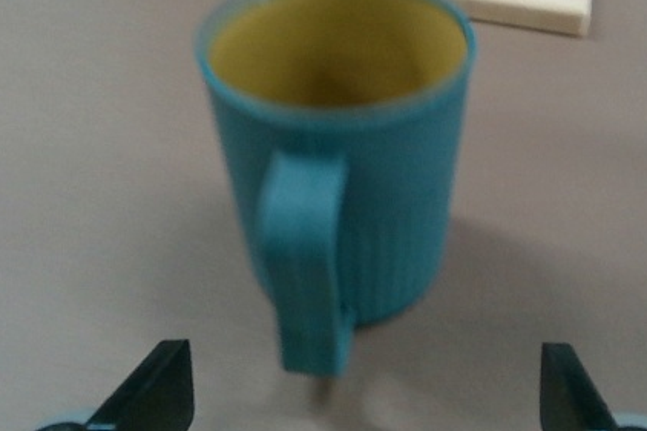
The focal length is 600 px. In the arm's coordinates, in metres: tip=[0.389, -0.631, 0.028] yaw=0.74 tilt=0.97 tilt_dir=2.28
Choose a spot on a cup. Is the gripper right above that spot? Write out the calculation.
Cup: pixel (338, 177)
Where the gripper would land: (367, 428)
Offset right in the picture ≈ -0.007 m
Offset up in the picture ≈ 0.023 m
Picture right, in the arm's axes = (cos(yaw), sin(yaw)) = (cos(0.74), sin(0.74)) = (0.738, 0.674)
Picture up, in the arm's axes = (-sin(yaw), cos(yaw)) = (-0.674, 0.738)
Move = offset right * picture right + offset up * picture up = -0.007 * (0.738, 0.674) + 0.023 * (-0.674, 0.738) = (-0.021, 0.012) m
Goal = tip + move = (0.389, -0.631) + (-0.021, 0.012) = (0.368, -0.619) m
Distance to move = sqrt((-0.021)^2 + 0.012^2) = 0.024 m
Lined up (within 0.02 m)? 0.024 >= 0.02, so no
